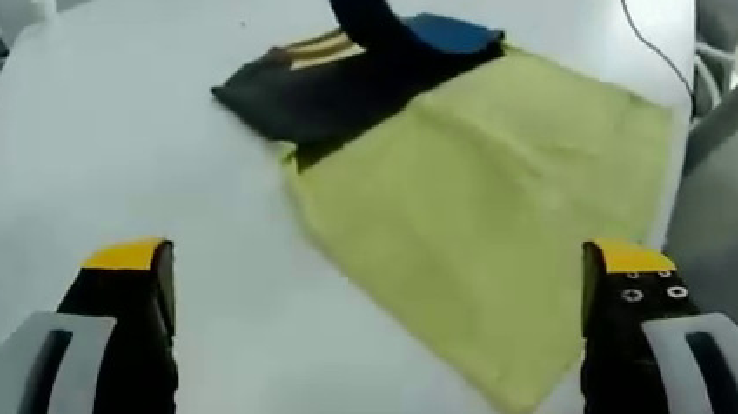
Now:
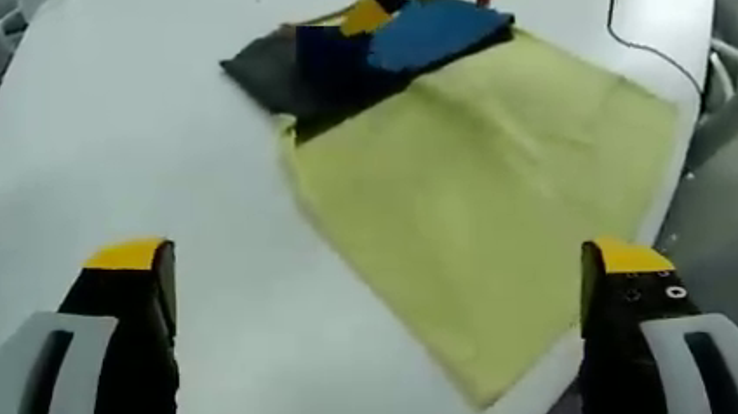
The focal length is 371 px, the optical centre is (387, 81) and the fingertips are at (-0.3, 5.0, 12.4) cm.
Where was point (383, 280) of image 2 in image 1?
[394, 300]
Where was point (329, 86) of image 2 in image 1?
[326, 109]
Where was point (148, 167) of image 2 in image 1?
[142, 198]
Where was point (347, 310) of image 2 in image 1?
[356, 328]
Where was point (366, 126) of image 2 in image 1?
[367, 149]
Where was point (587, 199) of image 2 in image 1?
[593, 209]
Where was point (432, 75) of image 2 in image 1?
[429, 94]
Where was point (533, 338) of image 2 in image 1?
[551, 354]
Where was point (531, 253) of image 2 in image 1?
[543, 266]
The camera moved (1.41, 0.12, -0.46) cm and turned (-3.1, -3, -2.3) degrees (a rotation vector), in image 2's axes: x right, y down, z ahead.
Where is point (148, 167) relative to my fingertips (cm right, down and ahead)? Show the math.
Same point in image 1: (142, 198)
Lens distortion: too large to triangulate
Estimated depth ≈ 25.7 cm
Right of the camera ≈ -19.9 cm
Down from the camera ≈ 7.3 cm
Offset = (right, down, depth) - fingertips = (-19.9, 7.3, 25.7) - (-0.3, 5.0, 12.4) = (-19.6, 2.3, 13.3) cm
Would the fingertips close on that exact spot? no
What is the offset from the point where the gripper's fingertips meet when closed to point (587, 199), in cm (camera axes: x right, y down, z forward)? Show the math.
Same point in image 1: (593, 209)
Lens distortion: too large to triangulate
Estimated depth ≈ 23.8 cm
Right of the camera ≈ 15.0 cm
Down from the camera ≈ 8.8 cm
Offset = (right, down, depth) - fingertips = (15.0, 8.8, 23.8) - (-0.3, 5.0, 12.4) = (15.3, 3.8, 11.4) cm
Would the fingertips close on that exact spot? no
